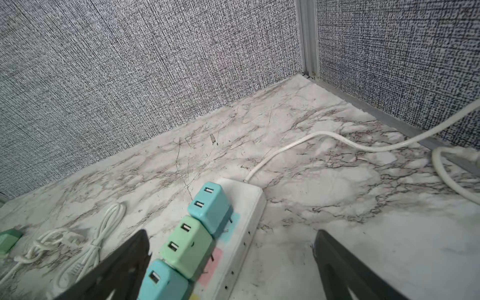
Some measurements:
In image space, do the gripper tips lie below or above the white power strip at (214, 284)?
above

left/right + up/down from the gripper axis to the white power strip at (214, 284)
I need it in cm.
2.0 centimetres to the left; 10.1 centimetres down

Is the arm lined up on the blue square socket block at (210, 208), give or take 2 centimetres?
no

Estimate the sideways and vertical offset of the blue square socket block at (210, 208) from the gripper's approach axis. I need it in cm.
2.6 centimetres to the left; 4.9 centimetres down

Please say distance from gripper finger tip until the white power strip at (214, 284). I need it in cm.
10.7 centimetres

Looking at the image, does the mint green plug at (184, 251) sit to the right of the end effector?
no

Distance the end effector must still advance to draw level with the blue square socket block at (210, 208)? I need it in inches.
2.7 inches

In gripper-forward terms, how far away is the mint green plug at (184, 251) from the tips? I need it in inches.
1.3 inches

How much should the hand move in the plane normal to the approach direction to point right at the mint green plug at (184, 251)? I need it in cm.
4.7 centimetres to the left; 6.2 centimetres down

